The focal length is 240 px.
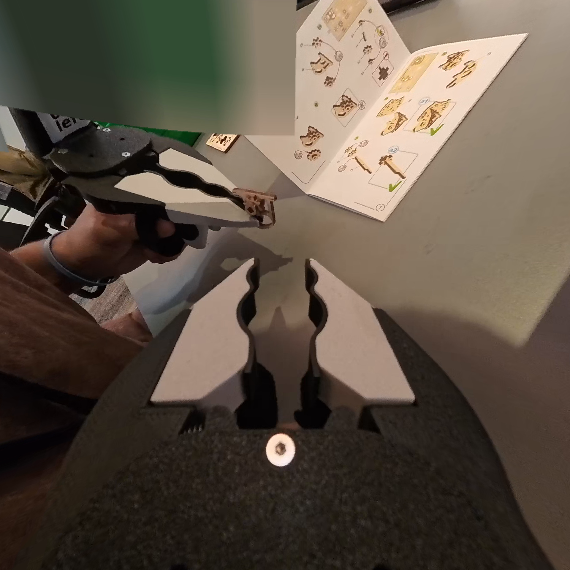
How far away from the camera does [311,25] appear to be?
0.201m

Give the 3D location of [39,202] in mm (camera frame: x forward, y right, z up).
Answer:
(1271, -1307, 438)

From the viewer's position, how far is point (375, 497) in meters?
0.043

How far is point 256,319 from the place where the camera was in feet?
0.695

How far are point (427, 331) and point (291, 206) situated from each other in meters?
0.169

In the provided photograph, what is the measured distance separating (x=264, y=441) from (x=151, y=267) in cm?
38.3

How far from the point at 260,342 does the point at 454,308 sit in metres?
0.137

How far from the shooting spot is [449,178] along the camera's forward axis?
16.3 centimetres

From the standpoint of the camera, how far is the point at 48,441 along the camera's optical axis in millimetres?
153

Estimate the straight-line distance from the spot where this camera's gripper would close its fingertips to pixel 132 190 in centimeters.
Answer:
11.8

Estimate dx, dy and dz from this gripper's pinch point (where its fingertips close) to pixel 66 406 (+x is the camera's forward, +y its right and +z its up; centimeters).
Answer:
(1.6, -15.3, -10.1)

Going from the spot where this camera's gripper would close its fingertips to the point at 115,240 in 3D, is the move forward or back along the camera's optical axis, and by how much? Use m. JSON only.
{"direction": "forward", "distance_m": 0.059}

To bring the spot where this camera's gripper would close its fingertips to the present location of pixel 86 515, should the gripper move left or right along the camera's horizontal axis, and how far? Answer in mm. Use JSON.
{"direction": "left", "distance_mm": 34}

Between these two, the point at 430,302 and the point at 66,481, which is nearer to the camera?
the point at 66,481

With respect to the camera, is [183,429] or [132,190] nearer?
[183,429]

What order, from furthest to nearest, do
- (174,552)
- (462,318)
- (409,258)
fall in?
1. (409,258)
2. (462,318)
3. (174,552)

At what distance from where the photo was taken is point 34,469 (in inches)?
5.61

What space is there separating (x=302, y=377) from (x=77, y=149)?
0.236m

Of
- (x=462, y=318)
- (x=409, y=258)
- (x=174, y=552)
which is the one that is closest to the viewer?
(x=174, y=552)

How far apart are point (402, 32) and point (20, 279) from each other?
43.8cm

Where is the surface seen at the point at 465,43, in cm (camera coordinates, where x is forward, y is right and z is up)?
(19.6, 14.8, 19.8)

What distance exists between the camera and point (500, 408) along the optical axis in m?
0.109

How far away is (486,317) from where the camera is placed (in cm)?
12.5

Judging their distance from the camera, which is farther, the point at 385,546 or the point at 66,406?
the point at 66,406

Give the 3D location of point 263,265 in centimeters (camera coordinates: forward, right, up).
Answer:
(23.4, -2.1, 1.9)

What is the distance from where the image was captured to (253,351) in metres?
0.076

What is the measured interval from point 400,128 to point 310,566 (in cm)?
25.5
